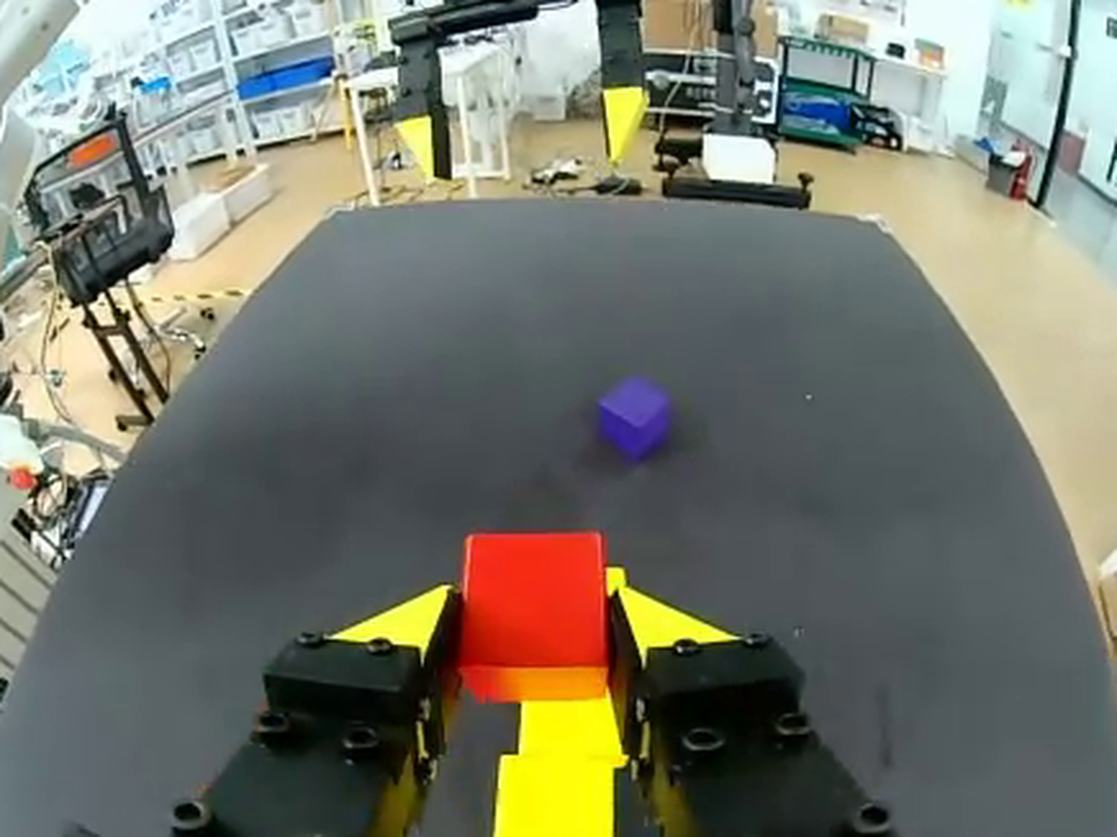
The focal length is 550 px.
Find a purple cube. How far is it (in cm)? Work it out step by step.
Location: (635, 409)
Opposite edges: (611, 390), (661, 441)
Span in pixels = sqrt((661 - 611)^2 + (441 - 390)^2) = 71 px
Physical span ≈ 4.1 cm
Distance from the camera = focal length * physical span / span in pixels = 550 * 4.1 / 71 = 31.8 cm
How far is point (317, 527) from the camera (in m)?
0.281
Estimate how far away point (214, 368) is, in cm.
39.8
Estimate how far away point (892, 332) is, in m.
0.385
